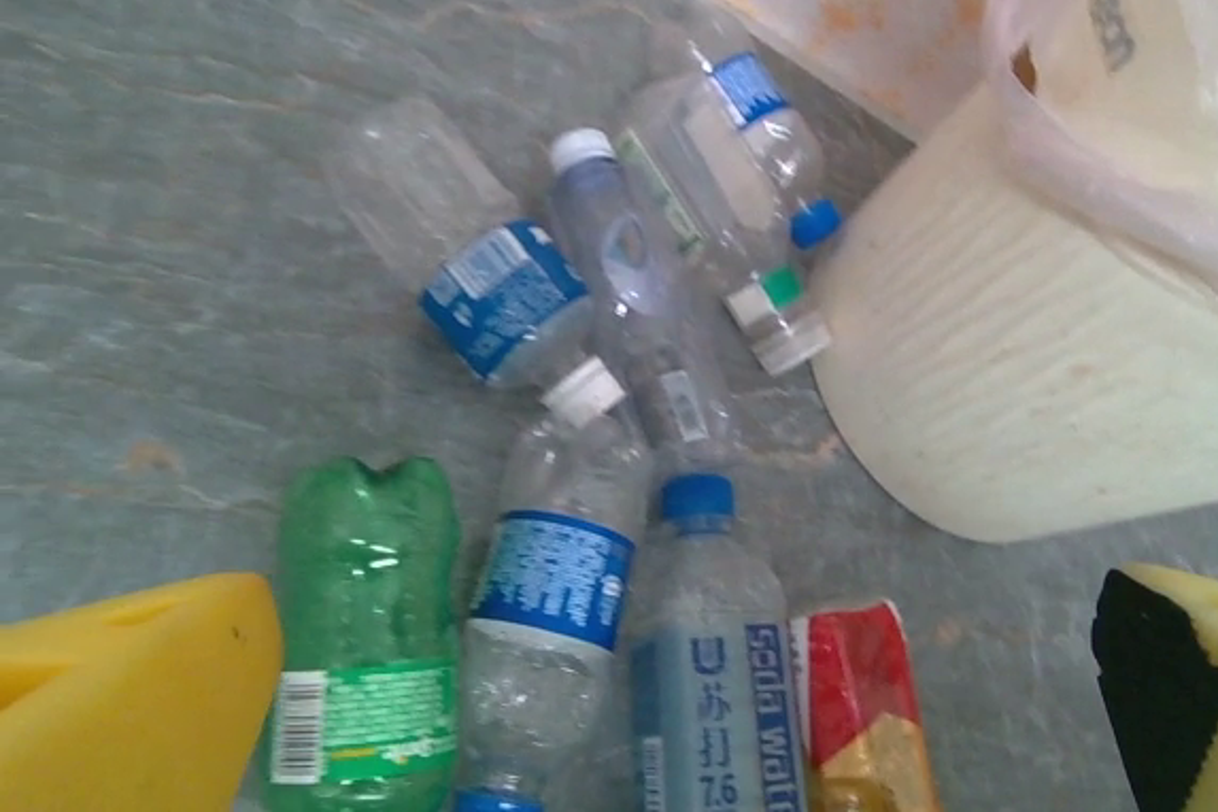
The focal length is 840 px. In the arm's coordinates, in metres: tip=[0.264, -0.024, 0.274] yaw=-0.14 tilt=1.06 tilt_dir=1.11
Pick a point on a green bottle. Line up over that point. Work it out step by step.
Green bottle: pixel (362, 736)
Spot straight below the gripper: (361, 724)
Offset right in the picture ≈ 0.001 m
Offset up in the picture ≈ -0.003 m
Picture right, in the arm's axes = (cos(yaw), sin(yaw)) = (cos(-0.14), sin(-0.14)) = (0.990, -0.140)
Picture up, in the arm's axes = (-sin(yaw), cos(yaw)) = (0.140, 0.990)
Move = offset right × picture right + offset up × picture up = 0.001 × (0.990, -0.140) + (-0.003) × (0.140, 0.990) = (0.001, -0.003) m
New position = tip + move = (0.264, -0.024) + (0.001, -0.003) = (0.265, -0.027) m
Length of the move = √(0.001² + (-0.003)²) = 0.003 m
Lined up already (within 0.02 m)? 0.003 < 0.02, so yes
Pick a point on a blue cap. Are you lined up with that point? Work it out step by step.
Blue cap: pixel (696, 494)
Spot straight below the gripper: (361, 724)
Offset right in the picture ≈ 0.126 m
Offset up in the picture ≈ 0.094 m
Picture right, in the arm's axes = (cos(yaw), sin(yaw)) = (cos(-0.14), sin(-0.14)) = (0.990, -0.140)
Picture up, in the arm's axes = (-sin(yaw), cos(yaw)) = (0.140, 0.990)
Move = offset right × picture right + offset up × picture up = 0.126 × (0.990, -0.140) + 0.094 × (0.140, 0.990) = (0.138, 0.075) m
New position = tip + move = (0.264, -0.024) + (0.138, 0.075) = (0.402, 0.051) m
Length of the move = √(0.138² + 0.075²) = 0.157 m
Lined up (within 0.02 m)? 0.157 ≥ 0.02, so no
